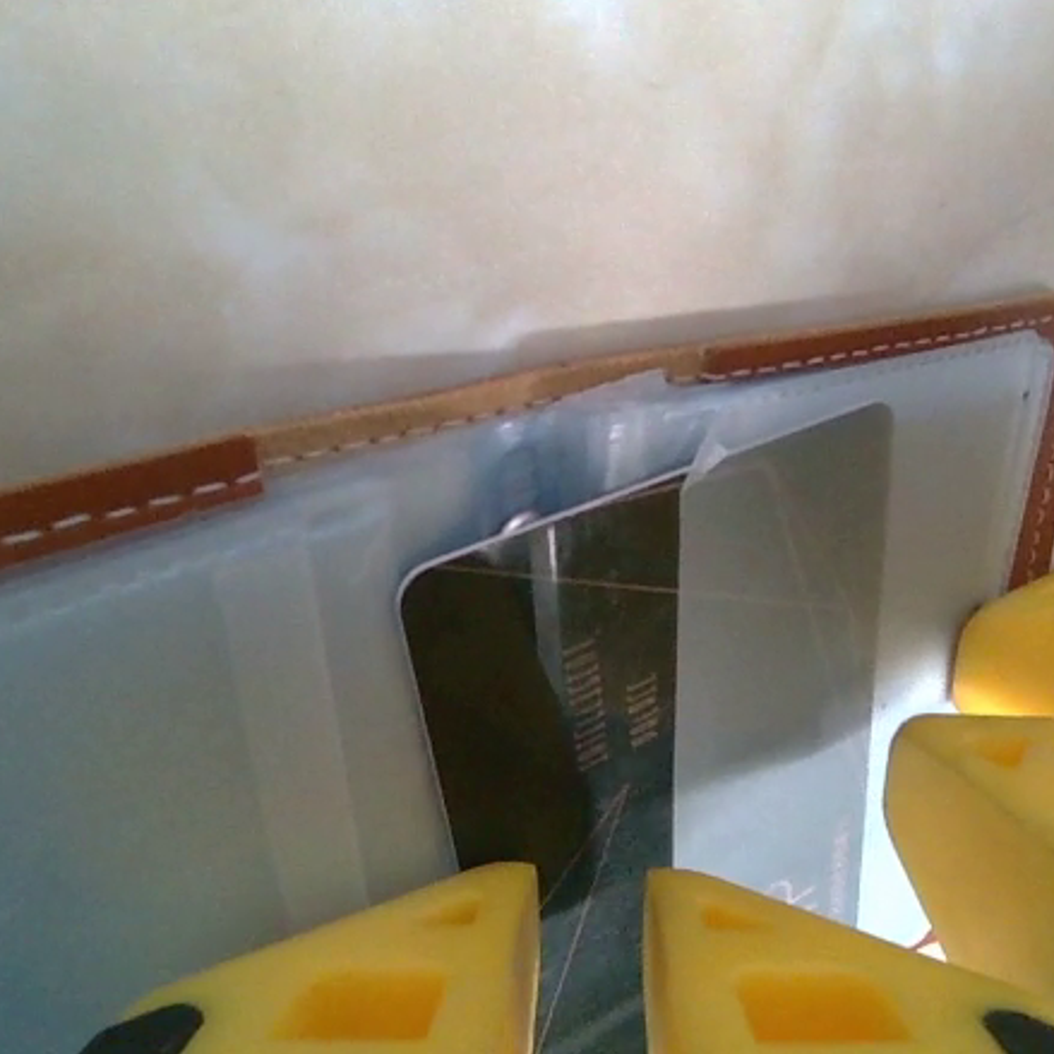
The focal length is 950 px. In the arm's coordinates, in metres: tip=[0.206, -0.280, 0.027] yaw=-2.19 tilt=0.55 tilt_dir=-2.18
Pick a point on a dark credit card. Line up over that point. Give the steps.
Dark credit card: at (531, 707)
Spot straight below the gripper: (554, 864)
Error right in the picture ≈ -0.002 m
Error up in the picture ≈ 0.020 m
Picture right, in the arm's axes = (cos(yaw), sin(yaw)) = (cos(-2.19), sin(-2.19)) = (-0.580, -0.814)
Picture up, in the arm's axes = (-sin(yaw), cos(yaw)) = (0.814, -0.580)
Move = error right · picture right + error up · picture up = -0.002 · (-0.580, -0.814) + 0.020 · (0.814, -0.580) = (0.017, -0.010) m
Target = tip + move = (0.206, -0.280) + (0.017, -0.010) = (0.223, -0.290) m
Distance to move = √(0.017² + (-0.010)²) = 0.01972 m
Lined up before moving (within 0.02 m)? 0.01972 < 0.02, so yes
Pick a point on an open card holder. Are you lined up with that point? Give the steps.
Open card holder: at (99, 731)
Spot straight below the gripper: (554, 864)
Error right in the picture ≈ -0.038 m
Error up in the picture ≈ 0.028 m
Picture right, in the arm's axes = (cos(yaw), sin(yaw)) = (cos(-2.19), sin(-2.19)) = (-0.580, -0.814)
Picture up, in the arm's axes = (-sin(yaw), cos(yaw)) = (0.814, -0.580)
Move = error right · picture right + error up · picture up = -0.038 · (-0.580, -0.814) + 0.028 · (0.814, -0.580) = (0.045, 0.015) m
Target = tip + move = (0.206, -0.280) + (0.045, 0.015) = (0.251, -0.265) m
Distance to move = √(0.045² + 0.015²) = 0.047 m
Lined up (within 0.02 m)? 0.047 ≥ 0.02, so no
